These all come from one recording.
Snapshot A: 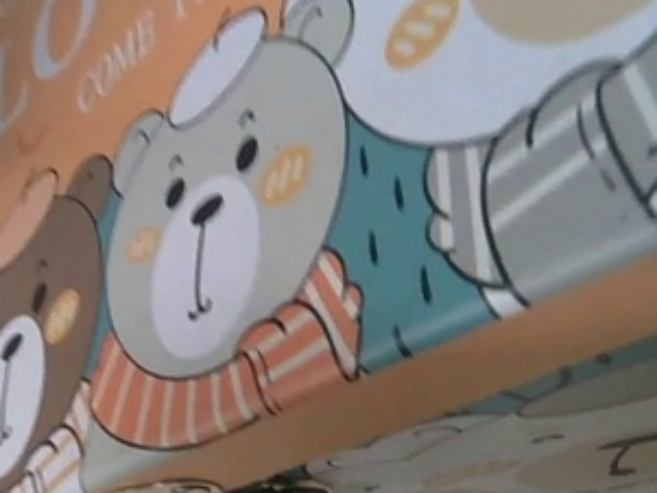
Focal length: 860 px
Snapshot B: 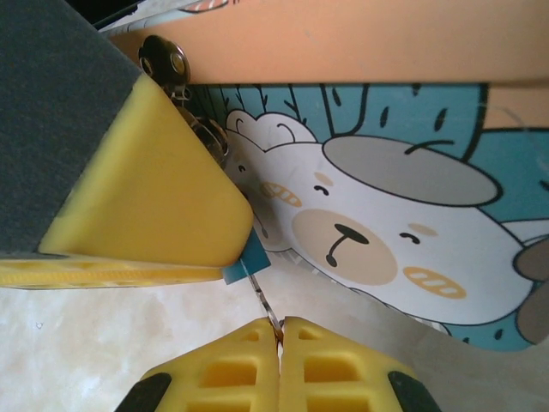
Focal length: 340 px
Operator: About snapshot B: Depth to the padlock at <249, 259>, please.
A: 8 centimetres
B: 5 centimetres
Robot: A: 8 centimetres
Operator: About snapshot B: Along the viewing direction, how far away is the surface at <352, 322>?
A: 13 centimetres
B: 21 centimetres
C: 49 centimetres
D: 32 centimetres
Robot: A: 13 centimetres
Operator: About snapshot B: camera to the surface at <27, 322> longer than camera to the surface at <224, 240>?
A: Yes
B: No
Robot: A: Yes
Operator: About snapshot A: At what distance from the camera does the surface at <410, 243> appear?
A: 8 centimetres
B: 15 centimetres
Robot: A: 8 centimetres
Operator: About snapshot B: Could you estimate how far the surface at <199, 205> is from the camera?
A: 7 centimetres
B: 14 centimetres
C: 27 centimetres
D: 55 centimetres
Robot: A: 7 centimetres
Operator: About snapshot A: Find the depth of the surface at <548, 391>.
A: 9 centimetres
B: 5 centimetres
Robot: A: 9 centimetres
